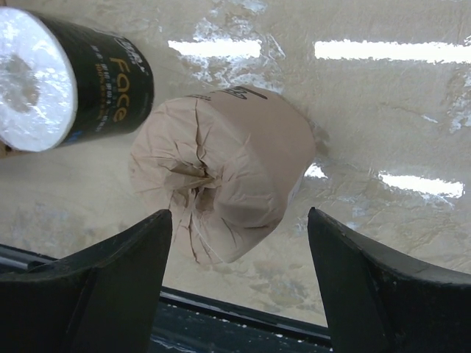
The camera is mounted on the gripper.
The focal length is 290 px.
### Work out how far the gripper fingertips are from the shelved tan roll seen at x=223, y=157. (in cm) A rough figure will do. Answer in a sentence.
The gap is 3 centimeters.

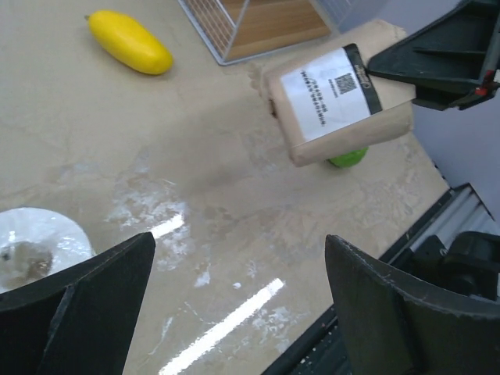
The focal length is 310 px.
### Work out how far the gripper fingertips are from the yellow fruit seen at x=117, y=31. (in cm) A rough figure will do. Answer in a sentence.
The gap is 40 centimeters.

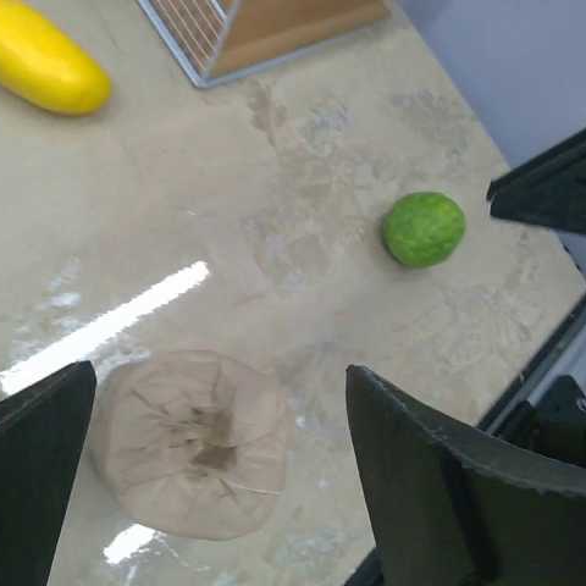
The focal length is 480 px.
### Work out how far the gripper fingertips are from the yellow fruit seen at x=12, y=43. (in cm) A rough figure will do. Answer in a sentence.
The gap is 32 centimeters.

